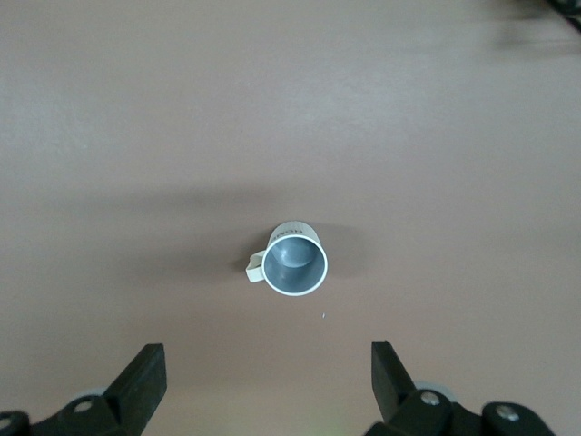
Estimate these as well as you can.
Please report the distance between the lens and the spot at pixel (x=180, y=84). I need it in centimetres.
48.2 cm

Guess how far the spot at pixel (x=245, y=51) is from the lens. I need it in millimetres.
472 mm

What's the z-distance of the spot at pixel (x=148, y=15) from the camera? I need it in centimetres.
46.2 cm

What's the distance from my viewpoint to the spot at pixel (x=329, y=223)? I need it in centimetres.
53.0 cm

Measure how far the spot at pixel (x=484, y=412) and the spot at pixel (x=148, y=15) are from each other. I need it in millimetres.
546 mm

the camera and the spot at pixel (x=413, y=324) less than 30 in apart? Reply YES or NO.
YES

